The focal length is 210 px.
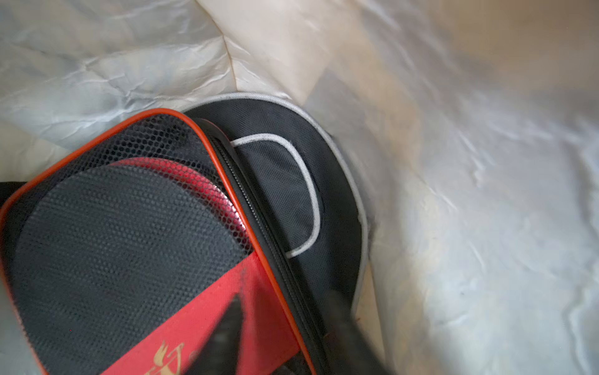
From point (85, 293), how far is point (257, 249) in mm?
102

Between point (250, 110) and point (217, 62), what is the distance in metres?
0.036

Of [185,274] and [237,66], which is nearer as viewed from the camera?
[185,274]

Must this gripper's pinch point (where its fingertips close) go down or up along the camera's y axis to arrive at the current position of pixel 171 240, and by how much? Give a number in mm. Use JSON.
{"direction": "up", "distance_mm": 22}

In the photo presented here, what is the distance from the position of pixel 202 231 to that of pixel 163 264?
0.028m

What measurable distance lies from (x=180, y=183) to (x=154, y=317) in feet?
0.235

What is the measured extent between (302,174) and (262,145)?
0.111ft

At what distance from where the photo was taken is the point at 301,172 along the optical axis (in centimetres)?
15.0

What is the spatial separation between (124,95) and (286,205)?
121mm

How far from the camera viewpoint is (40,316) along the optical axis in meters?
0.125

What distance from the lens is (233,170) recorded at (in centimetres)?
12.0

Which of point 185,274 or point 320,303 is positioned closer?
point 185,274

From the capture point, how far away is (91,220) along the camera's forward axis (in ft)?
0.402

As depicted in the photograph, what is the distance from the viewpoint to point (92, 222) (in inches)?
4.81

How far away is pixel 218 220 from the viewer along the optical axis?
0.393 ft

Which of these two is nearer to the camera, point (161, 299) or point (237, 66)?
point (161, 299)

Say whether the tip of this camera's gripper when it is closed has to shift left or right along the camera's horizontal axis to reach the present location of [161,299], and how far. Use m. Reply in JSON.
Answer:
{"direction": "left", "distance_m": 0.077}

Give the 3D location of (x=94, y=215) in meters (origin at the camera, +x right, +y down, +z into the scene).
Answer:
(-0.114, 0.016, 0.123)

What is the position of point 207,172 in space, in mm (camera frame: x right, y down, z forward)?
(-47, -7, 120)

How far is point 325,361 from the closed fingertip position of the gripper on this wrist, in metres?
0.057

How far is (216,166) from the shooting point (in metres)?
0.117

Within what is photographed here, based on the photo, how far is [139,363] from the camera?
4.50 inches

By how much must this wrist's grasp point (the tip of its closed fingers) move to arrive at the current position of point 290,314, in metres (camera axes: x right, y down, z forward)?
(-0.004, 0.015, 0.020)

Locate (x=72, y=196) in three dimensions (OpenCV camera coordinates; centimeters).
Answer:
(-12.9, 0.6, 12.5)

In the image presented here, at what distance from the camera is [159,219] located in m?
0.119
